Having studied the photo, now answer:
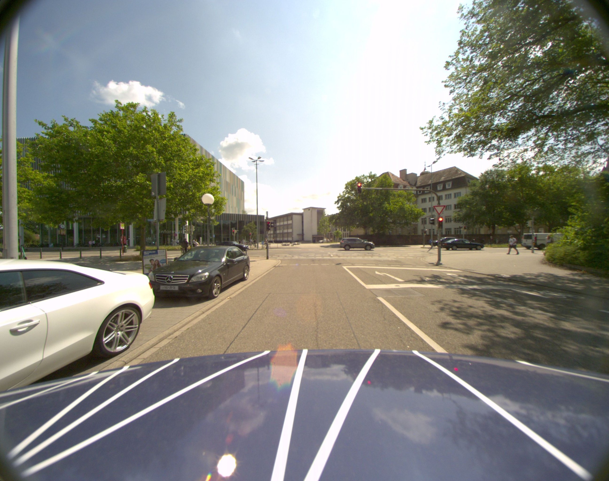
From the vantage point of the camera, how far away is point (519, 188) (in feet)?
149

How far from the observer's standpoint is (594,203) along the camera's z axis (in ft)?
27.5

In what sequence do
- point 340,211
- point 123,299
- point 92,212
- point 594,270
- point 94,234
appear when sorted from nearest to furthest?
point 123,299 → point 594,270 → point 92,212 → point 340,211 → point 94,234

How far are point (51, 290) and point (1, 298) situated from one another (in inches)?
17.8

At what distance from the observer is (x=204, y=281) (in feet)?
18.1

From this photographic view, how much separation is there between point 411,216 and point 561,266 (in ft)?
114

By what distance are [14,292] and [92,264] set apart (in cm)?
1680

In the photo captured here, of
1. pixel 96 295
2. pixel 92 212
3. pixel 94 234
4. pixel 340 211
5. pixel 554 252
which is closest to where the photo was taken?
pixel 96 295

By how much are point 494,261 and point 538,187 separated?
163ft

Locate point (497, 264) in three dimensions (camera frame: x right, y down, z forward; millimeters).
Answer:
(11346, 1281, 12635)

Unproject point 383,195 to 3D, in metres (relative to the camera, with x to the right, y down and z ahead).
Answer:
(17.04, -10.43, 46.67)

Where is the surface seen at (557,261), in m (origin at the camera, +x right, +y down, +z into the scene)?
(12.69, 0.94, 10.76)

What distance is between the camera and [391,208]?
41.9 metres

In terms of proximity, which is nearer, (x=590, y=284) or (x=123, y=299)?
(x=123, y=299)

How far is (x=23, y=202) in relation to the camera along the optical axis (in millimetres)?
18781

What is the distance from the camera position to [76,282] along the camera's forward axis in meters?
2.66

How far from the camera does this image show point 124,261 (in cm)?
1551

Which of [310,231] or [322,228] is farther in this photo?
[310,231]

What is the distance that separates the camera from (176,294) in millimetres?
5114

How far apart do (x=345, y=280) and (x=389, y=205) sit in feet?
127

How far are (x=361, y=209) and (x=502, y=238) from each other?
33.7 m

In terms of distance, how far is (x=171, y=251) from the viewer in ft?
103

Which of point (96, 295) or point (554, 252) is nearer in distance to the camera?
point (96, 295)
